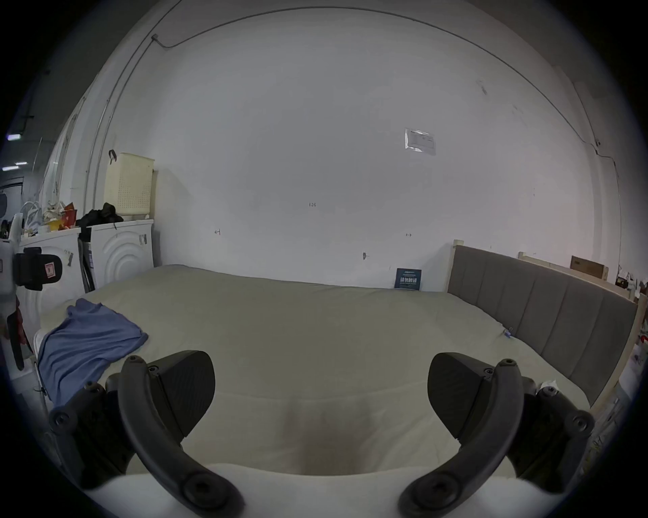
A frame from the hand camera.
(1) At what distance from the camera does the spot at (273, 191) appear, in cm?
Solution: 110.8 cm
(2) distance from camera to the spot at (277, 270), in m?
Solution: 1.190 m
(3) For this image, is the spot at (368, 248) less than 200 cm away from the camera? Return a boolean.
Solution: True
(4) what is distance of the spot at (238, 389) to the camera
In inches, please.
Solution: 12.8 in
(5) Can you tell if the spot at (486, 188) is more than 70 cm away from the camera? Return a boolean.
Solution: True
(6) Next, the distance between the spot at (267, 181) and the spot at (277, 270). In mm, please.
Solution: 560 mm
